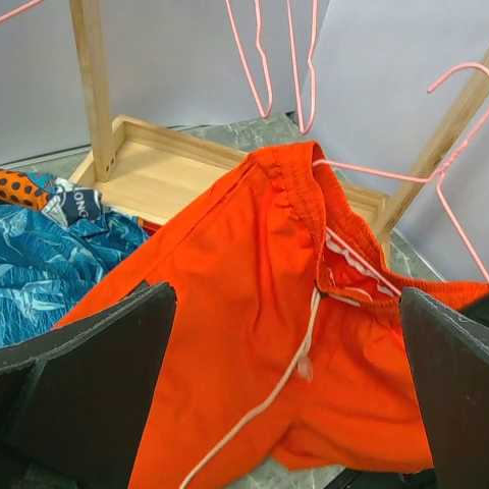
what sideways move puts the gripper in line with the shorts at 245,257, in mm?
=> Left: 66 millimeters.
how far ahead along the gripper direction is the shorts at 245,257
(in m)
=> Approximately 0.212 meters.
